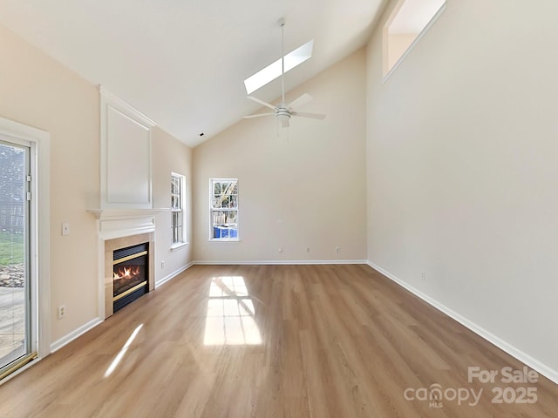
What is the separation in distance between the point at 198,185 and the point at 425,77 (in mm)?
5032

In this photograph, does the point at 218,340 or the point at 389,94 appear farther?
the point at 389,94

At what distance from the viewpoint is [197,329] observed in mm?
2822

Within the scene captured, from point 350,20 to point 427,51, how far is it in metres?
1.90

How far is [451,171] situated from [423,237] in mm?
1098

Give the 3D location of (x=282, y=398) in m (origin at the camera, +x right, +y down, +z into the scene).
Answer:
(0.03, 1.34, 1.76)

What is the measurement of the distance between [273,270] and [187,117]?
3.59 meters

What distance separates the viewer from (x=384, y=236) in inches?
203

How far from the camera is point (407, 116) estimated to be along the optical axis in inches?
164

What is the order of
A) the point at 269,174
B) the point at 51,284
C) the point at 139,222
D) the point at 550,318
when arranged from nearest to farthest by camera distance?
1. the point at 550,318
2. the point at 51,284
3. the point at 139,222
4. the point at 269,174

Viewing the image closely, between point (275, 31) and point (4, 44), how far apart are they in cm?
307

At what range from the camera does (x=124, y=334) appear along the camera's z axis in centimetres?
271

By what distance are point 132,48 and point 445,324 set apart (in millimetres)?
4723

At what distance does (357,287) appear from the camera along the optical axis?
4.32 meters

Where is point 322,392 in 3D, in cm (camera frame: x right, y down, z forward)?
(32, 135, 182)

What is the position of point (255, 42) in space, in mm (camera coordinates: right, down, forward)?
(-347, -2506, 3725)

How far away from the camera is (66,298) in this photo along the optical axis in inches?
100

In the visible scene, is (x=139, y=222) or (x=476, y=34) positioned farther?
(x=139, y=222)

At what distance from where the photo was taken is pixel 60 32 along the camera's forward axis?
2.20m

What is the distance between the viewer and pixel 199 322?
3.00 meters

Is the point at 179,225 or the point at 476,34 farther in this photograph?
the point at 179,225

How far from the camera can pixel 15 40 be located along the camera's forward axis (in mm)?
2037

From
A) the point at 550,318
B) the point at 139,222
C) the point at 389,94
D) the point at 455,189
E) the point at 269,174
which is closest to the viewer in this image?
the point at 550,318
